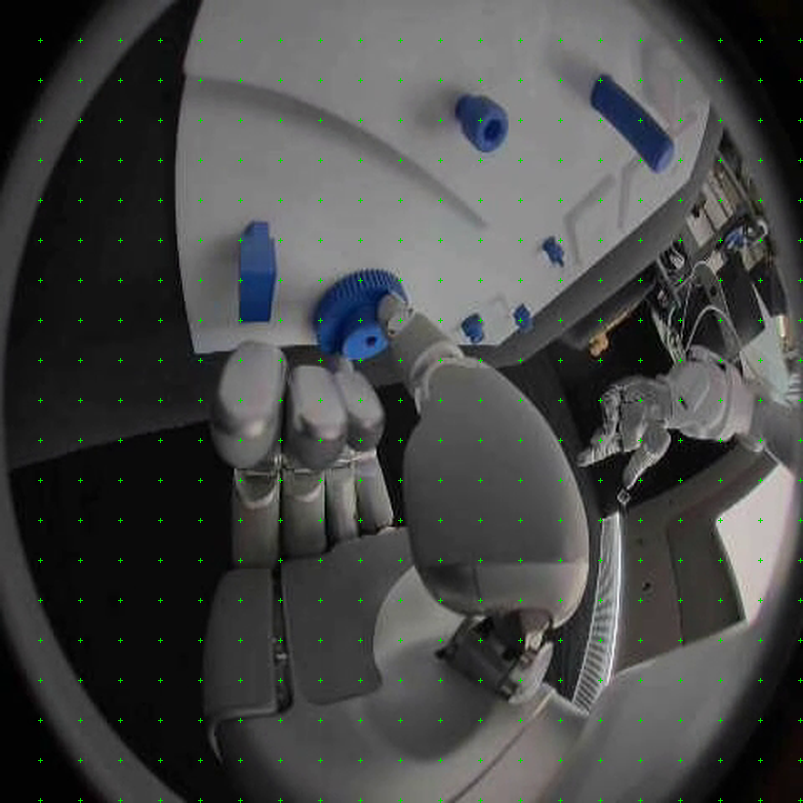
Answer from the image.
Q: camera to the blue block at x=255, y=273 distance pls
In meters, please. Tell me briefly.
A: I'd say 0.059 metres.
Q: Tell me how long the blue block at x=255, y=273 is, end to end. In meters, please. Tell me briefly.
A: It's 0.031 metres long.
